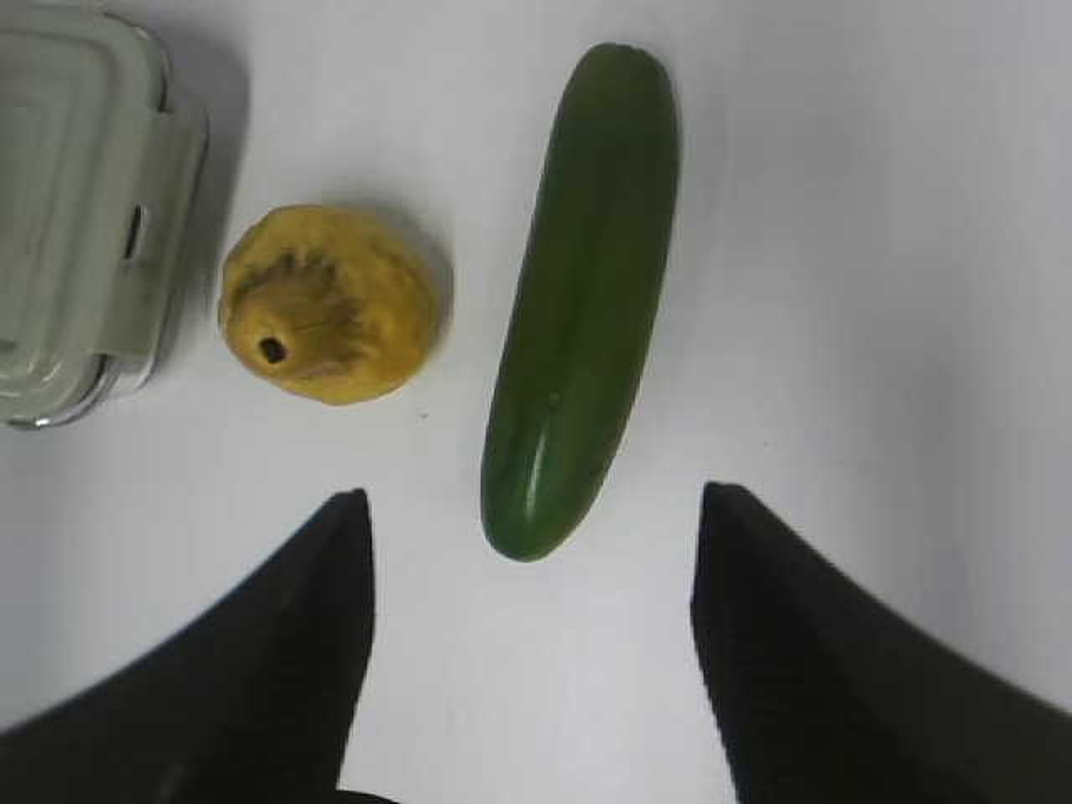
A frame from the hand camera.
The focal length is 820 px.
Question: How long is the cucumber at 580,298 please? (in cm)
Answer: About 17.3 centimeters

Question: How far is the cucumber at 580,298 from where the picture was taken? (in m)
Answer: About 0.263 meters

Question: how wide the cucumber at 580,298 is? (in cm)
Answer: About 4.7 centimeters

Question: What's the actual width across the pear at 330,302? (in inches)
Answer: About 2.8 inches

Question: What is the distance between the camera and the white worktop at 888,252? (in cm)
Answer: About 28.2 centimeters

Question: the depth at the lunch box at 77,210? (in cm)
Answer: About 27.5 centimeters

